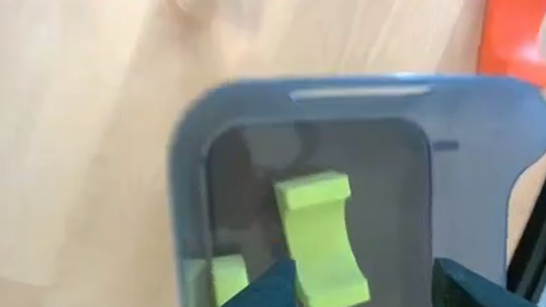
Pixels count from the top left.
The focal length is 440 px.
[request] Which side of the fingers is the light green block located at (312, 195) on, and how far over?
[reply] About 13 mm left.
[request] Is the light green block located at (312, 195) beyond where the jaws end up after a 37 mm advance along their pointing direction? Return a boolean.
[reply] true
